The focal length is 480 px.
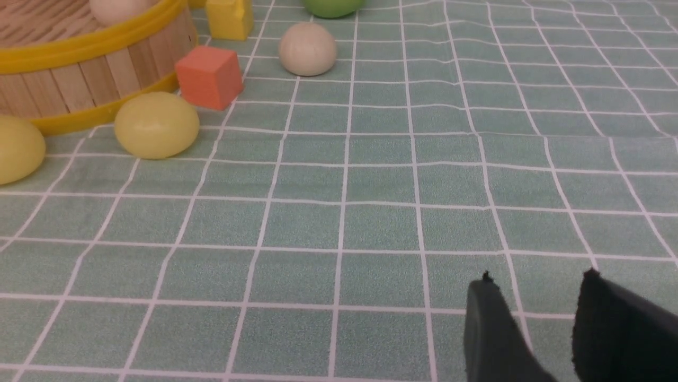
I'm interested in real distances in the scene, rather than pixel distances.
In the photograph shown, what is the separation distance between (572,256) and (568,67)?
0.227 meters

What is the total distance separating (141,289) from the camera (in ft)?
0.874

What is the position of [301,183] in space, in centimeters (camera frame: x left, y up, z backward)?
(3.2, 1.1, -32.1)

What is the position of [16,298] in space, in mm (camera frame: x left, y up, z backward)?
(185, -55, -267)

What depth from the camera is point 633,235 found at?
274 mm

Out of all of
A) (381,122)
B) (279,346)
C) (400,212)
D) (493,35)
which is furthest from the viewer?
(493,35)

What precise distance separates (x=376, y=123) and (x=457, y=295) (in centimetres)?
16.4

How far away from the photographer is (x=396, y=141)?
1.142 feet

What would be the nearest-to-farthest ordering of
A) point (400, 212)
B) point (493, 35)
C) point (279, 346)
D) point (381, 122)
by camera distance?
point (279, 346)
point (400, 212)
point (381, 122)
point (493, 35)

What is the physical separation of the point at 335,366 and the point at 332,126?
0.641 feet

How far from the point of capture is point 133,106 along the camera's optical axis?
33.7 cm

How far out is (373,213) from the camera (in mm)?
296

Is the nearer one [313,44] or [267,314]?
[267,314]

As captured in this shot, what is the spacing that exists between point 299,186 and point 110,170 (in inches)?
5.53

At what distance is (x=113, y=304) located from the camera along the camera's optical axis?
0.854ft

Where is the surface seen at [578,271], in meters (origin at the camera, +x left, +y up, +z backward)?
(-0.122, -0.038, -0.258)

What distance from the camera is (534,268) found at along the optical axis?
10.13 inches

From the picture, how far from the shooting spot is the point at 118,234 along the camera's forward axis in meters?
0.298

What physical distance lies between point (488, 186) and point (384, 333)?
0.126 metres

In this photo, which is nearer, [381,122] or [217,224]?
[217,224]

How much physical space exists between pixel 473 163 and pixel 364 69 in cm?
15.4

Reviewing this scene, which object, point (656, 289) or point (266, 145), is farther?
point (266, 145)

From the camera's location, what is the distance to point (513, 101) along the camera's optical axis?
1.256 ft
